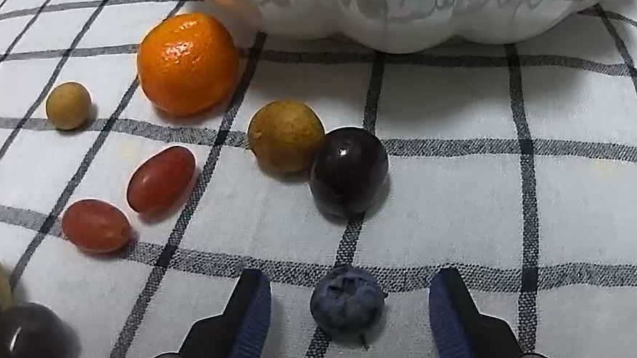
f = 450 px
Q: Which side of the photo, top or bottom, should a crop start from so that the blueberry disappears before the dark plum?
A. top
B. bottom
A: B.
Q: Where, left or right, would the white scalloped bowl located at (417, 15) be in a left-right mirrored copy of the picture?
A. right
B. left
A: B.
